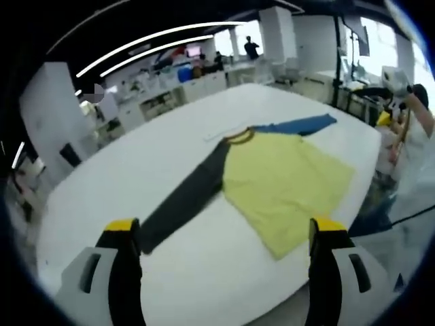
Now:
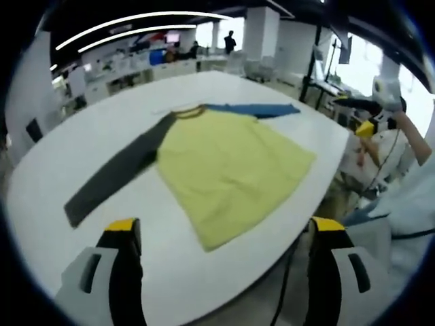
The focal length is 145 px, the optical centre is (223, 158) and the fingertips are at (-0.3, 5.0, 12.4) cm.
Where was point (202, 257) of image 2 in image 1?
[271, 266]
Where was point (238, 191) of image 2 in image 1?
[297, 211]
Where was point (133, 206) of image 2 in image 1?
[208, 232]
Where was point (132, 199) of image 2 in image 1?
[205, 226]
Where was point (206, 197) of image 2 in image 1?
[273, 218]
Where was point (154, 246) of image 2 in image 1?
[230, 264]
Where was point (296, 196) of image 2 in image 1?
[339, 212]
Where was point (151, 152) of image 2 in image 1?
[217, 182]
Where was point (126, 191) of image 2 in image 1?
[199, 220]
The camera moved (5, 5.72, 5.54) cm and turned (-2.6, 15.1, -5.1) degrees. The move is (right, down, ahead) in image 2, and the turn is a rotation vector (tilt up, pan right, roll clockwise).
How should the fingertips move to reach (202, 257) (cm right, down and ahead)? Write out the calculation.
Match in image 1: (271, 266)
Lens distortion: too large to triangulate
Depth ≈ 18.1 cm
Right of the camera ≈ -3.2 cm
Down from the camera ≈ 15.1 cm
From the fingertips = (right, down, depth) - fingertips = (-3.2, 15.1, 18.1) - (-0.3, 5.0, 12.4) = (-2.9, 10.1, 5.7) cm
Between the fingers? no
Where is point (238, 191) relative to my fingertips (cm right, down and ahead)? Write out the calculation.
Match in image 1: (297, 211)
Lens distortion: too large to triangulate
Depth ≈ 27.3 cm
Right of the camera ≈ 2.9 cm
Down from the camera ≈ 6.4 cm
From the fingertips = (right, down, depth) - fingertips = (2.9, 6.4, 27.3) - (-0.3, 5.0, 12.4) = (3.2, 1.4, 14.9) cm
Between the fingers? no
